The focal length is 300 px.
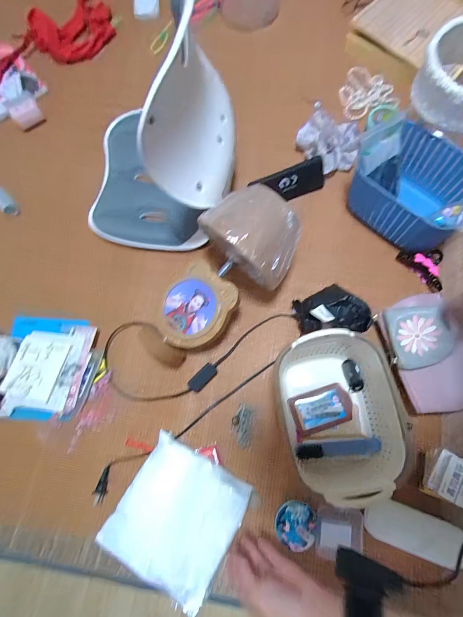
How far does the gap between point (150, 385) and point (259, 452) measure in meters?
0.236

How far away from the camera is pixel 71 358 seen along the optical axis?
0.580 meters

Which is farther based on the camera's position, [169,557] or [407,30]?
[407,30]

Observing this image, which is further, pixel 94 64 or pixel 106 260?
pixel 94 64

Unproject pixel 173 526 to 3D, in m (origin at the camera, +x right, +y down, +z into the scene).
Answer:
(-0.093, 0.357, 0.468)

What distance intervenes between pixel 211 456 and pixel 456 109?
0.727m

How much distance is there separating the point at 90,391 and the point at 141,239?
0.324 meters

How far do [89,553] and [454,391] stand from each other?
672mm

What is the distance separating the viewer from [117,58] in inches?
32.77

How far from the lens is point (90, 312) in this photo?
0.633 metres

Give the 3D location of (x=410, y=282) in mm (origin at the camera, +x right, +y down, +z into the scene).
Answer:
(369, -50, 589)

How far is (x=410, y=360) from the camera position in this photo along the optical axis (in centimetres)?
50.0

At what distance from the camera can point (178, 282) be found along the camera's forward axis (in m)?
0.568

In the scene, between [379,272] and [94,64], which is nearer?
[379,272]

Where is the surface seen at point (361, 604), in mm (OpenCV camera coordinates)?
(132, 300, 271)

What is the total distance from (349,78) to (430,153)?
33.1cm

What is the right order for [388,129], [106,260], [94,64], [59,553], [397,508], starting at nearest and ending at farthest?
[397,508] < [59,553] < [388,129] < [106,260] < [94,64]

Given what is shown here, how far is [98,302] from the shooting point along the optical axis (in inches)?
25.05

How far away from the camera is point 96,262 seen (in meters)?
0.669

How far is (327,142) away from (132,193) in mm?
442

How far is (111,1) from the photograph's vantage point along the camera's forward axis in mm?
849

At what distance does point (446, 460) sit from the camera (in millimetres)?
411

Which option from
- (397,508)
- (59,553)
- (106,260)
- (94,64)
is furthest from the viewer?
(94,64)
